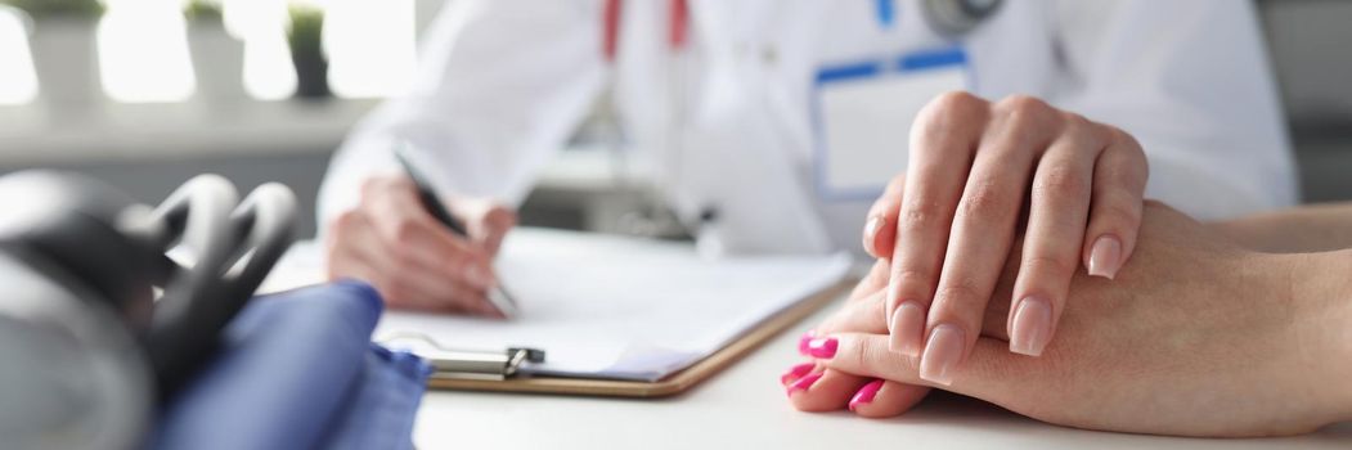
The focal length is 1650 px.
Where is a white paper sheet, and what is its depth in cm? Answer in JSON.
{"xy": [624, 301], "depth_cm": 101.6}
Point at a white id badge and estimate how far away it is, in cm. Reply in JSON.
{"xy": [875, 117], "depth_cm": 119.7}
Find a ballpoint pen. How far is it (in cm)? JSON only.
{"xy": [450, 224], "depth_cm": 108.0}
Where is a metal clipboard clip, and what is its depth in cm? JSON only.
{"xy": [465, 359], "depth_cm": 79.7}
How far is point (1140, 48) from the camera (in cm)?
112.9
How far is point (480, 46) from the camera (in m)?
1.476
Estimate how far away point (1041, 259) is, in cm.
70.7
